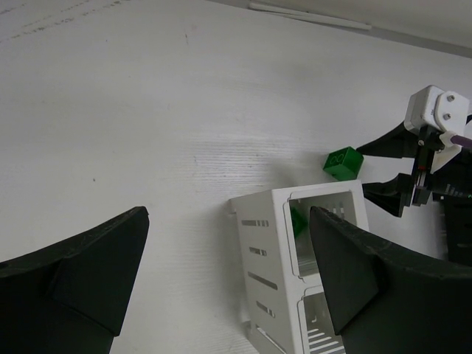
Figure out whether the green brick at x=343, y=164 lies left or right of the hand. -> It's right for the green brick at x=343, y=164.
how far is the hand from the white box at x=290, y=320 at the finger tips
Measure in inches. -> I'd put it at 6.5 in.
distance from camera to the green brick at x=343, y=164 in inches? -> Roughly 15.9 in.
